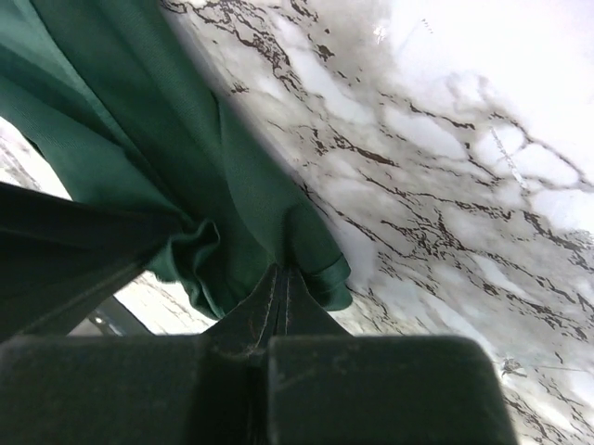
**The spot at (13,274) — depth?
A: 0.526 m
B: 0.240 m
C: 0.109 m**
C

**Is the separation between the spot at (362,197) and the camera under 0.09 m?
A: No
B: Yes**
A

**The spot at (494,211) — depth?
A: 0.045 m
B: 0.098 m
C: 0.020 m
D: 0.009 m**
B

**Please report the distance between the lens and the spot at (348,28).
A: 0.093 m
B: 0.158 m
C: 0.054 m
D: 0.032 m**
A

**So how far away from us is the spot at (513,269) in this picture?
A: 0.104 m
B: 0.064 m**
A

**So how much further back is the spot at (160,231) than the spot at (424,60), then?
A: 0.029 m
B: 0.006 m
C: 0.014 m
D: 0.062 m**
D

